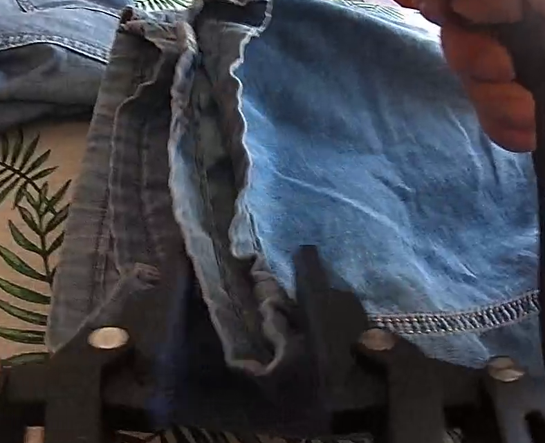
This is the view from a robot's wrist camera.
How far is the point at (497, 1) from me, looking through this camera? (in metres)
0.106 metres
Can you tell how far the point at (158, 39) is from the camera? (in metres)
0.175 metres
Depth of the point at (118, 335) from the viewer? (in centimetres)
7.7 centimetres
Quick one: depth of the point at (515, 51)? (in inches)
4.5 inches
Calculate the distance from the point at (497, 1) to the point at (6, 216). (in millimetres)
225 millimetres
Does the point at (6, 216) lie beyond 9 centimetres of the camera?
Yes
